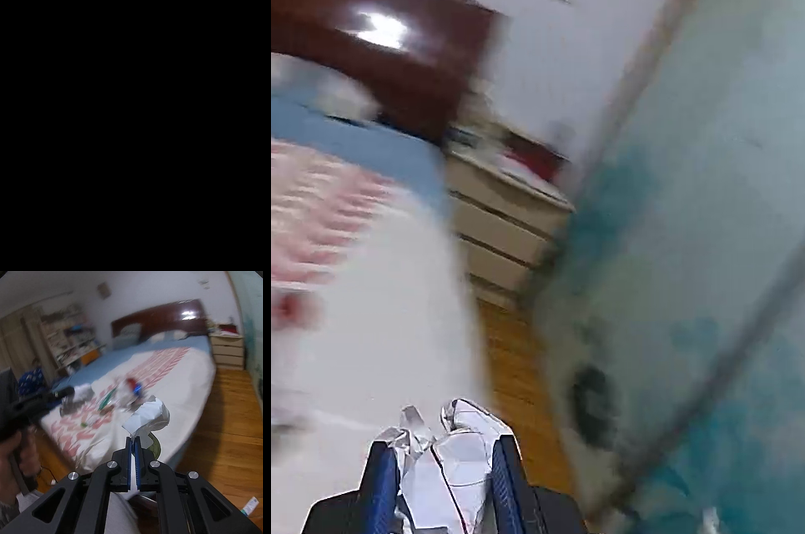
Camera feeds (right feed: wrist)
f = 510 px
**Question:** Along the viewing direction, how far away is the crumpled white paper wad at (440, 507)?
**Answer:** roughly 11.0 cm

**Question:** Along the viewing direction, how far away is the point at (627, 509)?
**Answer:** roughly 114.7 cm

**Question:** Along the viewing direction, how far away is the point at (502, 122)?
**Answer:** roughly 213.5 cm

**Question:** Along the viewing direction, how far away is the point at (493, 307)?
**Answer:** roughly 209.4 cm

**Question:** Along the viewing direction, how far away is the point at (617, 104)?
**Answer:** roughly 228.1 cm

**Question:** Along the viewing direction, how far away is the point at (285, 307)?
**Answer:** roughly 32.2 cm

